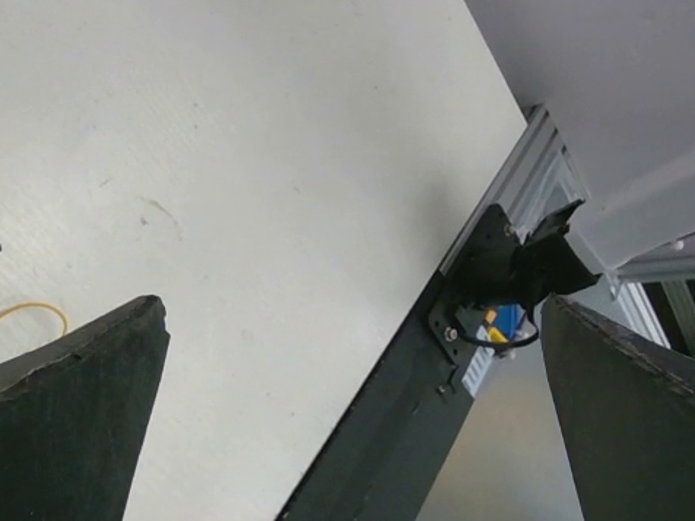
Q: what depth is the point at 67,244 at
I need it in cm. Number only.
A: 40.5
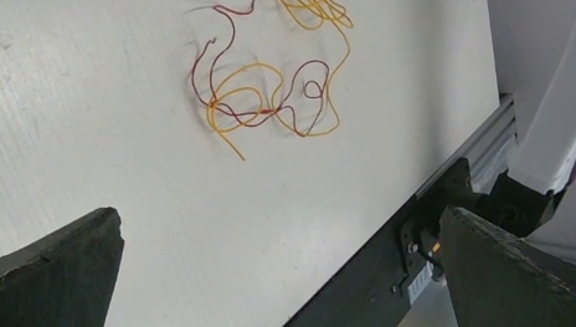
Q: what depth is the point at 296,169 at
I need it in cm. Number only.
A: 49.0
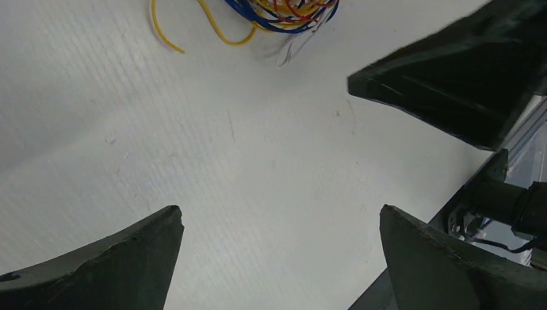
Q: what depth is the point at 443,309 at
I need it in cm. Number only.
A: 8.6
